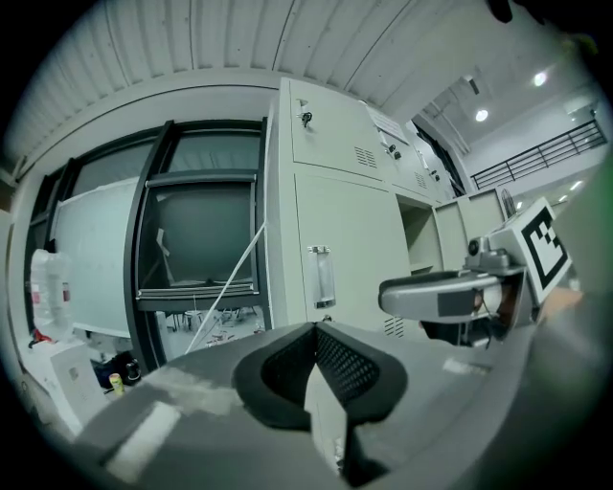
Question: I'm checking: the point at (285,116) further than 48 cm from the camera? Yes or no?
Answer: no

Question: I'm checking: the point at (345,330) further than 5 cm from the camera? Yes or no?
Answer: yes

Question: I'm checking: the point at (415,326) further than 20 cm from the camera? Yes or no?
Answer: yes

